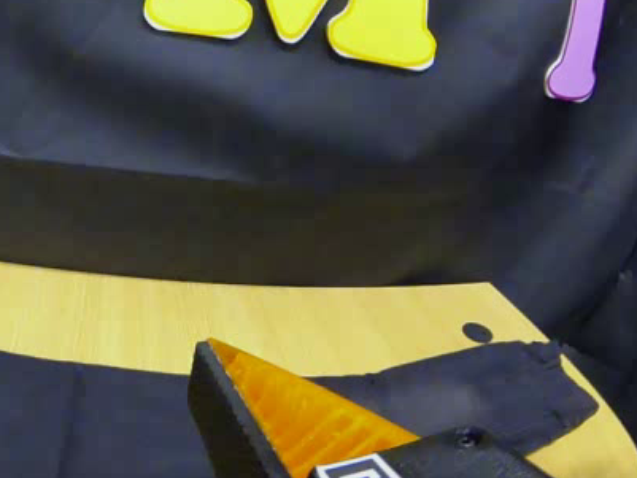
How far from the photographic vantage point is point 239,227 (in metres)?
0.601

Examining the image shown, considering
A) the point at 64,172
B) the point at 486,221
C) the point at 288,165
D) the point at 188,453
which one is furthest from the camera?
the point at 486,221

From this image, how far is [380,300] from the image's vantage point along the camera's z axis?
29.83 inches

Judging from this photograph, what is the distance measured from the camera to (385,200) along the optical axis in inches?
25.81

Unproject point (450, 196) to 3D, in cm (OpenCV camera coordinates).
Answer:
(18.8, -5.7, 70.0)

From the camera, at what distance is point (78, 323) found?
0.510 m

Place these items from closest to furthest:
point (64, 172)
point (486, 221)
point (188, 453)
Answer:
point (188, 453)
point (64, 172)
point (486, 221)

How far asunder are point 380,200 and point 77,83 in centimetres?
40.0

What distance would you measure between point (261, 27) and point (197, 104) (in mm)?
111

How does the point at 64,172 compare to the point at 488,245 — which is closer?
the point at 64,172

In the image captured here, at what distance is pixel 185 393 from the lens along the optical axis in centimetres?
45.9

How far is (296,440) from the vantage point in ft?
0.356

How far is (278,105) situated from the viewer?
52.1 centimetres

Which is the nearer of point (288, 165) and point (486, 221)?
point (288, 165)

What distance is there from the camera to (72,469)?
13.25 inches

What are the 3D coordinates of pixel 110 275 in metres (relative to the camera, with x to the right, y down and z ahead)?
(-0.258, 0.057, 0.603)

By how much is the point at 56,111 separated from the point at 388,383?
49.3cm

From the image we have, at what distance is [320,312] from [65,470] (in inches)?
16.28

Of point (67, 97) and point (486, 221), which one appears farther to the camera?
point (486, 221)

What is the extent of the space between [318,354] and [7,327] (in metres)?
0.355

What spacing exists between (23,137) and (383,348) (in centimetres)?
52.0

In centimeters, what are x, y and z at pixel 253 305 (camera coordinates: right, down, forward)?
(-8.0, 9.7, 65.8)

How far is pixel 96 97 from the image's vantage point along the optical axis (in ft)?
1.447
